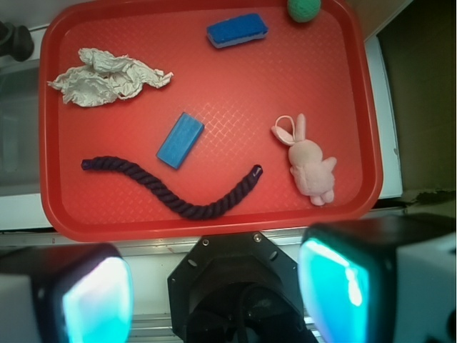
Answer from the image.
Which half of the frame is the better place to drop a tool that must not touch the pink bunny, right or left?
Left.
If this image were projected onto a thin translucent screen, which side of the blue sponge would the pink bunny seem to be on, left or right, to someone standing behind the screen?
Left.
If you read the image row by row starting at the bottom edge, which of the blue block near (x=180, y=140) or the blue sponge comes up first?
The blue block.
